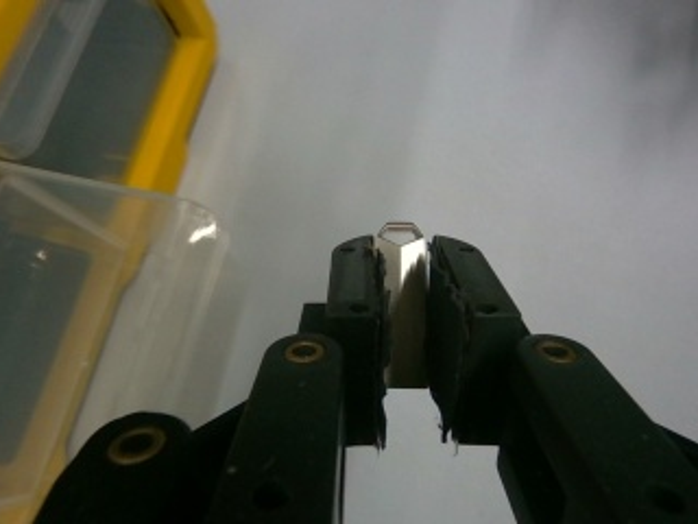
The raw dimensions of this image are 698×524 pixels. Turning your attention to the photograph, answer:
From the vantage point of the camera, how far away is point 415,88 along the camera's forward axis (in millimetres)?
266

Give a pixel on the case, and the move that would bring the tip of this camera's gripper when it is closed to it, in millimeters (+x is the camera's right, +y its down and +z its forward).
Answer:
(169, 99), offset (-107, -94, 139)

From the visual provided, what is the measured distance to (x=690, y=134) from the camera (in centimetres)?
23.9

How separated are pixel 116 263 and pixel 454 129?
0.608ft

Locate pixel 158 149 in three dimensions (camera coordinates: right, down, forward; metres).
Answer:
(-0.098, -0.058, 0.245)

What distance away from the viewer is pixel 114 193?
0.488ft

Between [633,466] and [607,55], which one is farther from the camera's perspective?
[607,55]

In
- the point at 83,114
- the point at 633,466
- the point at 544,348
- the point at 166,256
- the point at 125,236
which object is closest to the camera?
the point at 633,466

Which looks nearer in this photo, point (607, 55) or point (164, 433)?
point (164, 433)

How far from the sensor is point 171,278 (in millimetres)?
136

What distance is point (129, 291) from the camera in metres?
0.25

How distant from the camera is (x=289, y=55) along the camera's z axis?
28.3cm

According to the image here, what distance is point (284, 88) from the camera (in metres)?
0.28

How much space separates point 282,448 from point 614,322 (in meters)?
0.21

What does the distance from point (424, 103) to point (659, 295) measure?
0.15 metres

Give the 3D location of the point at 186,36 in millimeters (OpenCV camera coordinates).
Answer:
(-89, -123, 259)

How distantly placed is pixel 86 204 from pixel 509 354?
15.6cm

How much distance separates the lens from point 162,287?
134mm
